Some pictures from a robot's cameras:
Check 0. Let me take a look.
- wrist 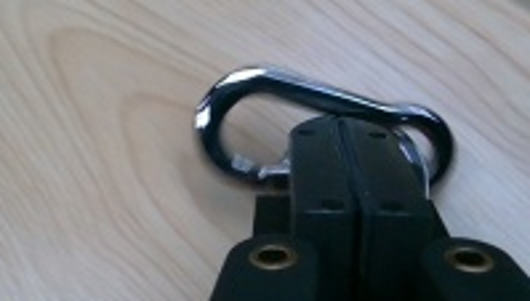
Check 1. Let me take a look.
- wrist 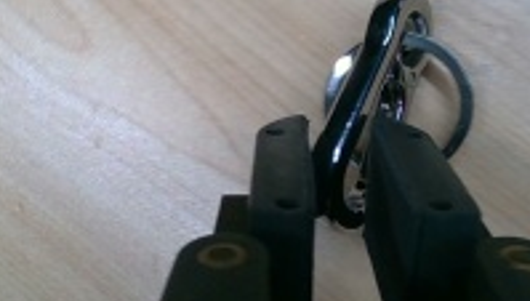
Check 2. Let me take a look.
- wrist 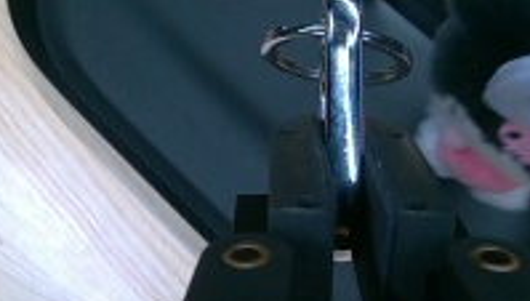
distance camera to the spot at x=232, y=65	288mm
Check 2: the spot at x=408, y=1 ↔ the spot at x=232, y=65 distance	92mm
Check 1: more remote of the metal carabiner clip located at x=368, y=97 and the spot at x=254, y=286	the metal carabiner clip located at x=368, y=97
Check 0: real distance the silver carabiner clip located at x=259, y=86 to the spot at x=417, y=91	40mm
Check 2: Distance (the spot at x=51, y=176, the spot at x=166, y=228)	64mm
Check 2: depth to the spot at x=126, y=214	285mm
